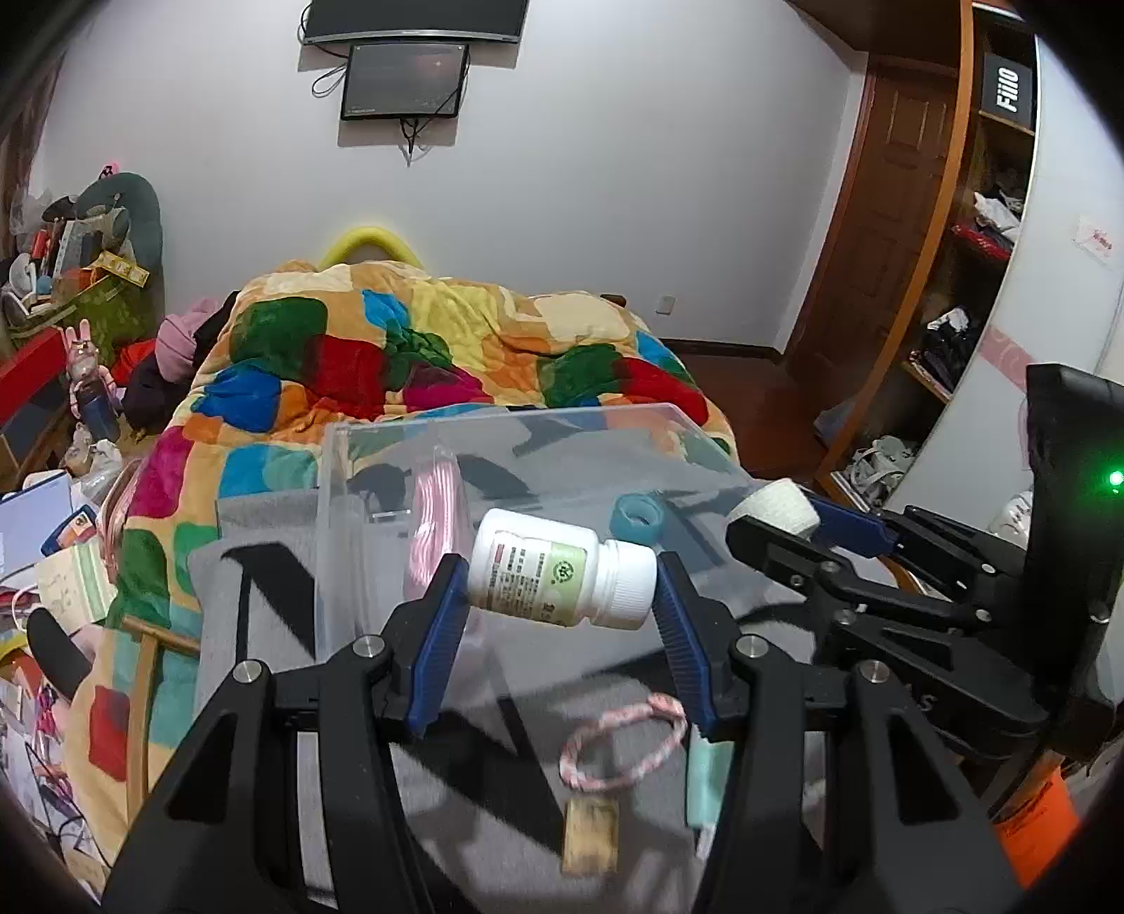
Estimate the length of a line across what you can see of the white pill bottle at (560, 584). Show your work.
Real span ≈ 2.8 cm
Edge pixels: (553, 624), (573, 524)
Span in the image = √((573 − 553)² + (624 − 524)²) = 102 px
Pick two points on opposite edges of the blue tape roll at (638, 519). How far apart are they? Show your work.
Real span ≈ 3.8 cm
Edge pixels: (611, 515), (664, 522)
Span in the image = √((664 − 611)² + (522 − 515)²) = 53 px
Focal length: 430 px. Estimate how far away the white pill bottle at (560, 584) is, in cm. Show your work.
Depth = focal length × real span / span in the image = 430 × 2.8 / 102 = 11.8 cm
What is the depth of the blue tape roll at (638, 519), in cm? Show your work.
Depth = focal length × real span / span in the image = 430 × 3.8 / 53 = 30.8 cm
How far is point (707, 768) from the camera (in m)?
0.163
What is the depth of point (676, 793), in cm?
16.1
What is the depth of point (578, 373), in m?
0.733
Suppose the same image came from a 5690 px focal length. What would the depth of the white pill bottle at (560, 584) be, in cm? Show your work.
Depth = focal length × real span / span in the image = 5690 × 2.8 / 102 = 156.2 cm
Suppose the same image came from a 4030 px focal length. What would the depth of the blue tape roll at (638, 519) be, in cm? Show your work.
Depth = focal length × real span / span in the image = 4030 × 3.8 / 53 = 288.9 cm
